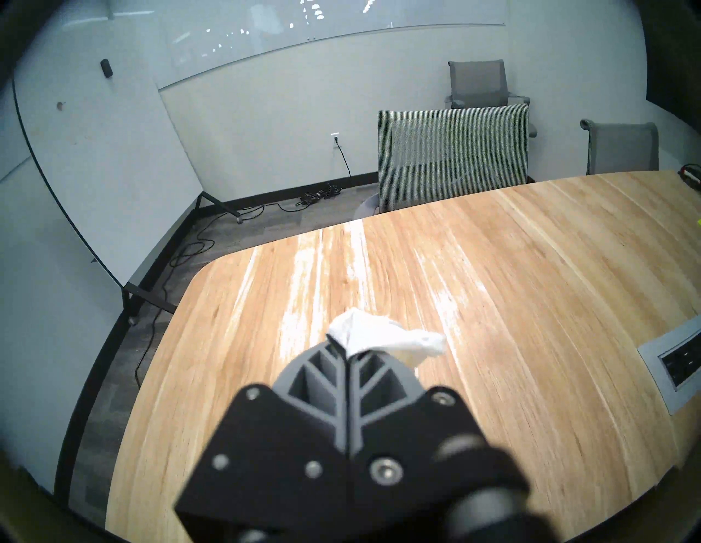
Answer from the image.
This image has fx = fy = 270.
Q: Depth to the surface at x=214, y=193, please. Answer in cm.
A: 243.9 centimeters
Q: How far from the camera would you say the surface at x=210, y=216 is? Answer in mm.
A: 2608 millimeters
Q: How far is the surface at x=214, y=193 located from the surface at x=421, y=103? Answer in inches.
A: 78.9 inches
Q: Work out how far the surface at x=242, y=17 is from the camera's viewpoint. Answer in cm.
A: 155.3 centimeters
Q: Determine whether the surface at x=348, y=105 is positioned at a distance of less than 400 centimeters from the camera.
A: Yep
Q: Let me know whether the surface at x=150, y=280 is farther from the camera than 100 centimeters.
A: Yep
